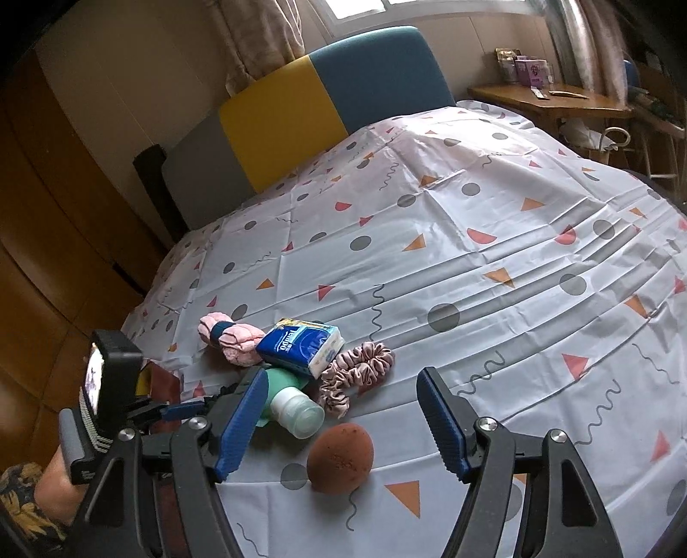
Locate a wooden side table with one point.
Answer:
(558, 99)

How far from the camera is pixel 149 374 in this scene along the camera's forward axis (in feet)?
1.013

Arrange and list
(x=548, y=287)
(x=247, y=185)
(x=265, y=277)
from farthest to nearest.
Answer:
(x=247, y=185) → (x=265, y=277) → (x=548, y=287)

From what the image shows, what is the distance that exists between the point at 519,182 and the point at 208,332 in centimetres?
45.7

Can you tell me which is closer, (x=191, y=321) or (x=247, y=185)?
(x=191, y=321)

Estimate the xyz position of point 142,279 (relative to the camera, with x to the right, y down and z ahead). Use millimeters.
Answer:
(-1070, -111, 1121)

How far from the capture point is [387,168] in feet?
1.393

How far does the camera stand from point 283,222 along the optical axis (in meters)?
0.521

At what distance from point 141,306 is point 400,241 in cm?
83.6

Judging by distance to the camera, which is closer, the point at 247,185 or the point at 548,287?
the point at 548,287

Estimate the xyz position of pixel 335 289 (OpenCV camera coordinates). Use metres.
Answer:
(-0.007, -0.012, 0.316)

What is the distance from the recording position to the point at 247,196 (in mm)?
863

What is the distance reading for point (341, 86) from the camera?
61.5 centimetres

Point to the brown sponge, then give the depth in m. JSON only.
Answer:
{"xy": [338, 455], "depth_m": 0.149}

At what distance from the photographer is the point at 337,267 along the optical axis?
34.2 cm

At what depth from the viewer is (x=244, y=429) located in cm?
8.1

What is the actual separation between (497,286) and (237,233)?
1.744ft

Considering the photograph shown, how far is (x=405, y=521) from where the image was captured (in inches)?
5.26

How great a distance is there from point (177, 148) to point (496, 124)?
3.545ft
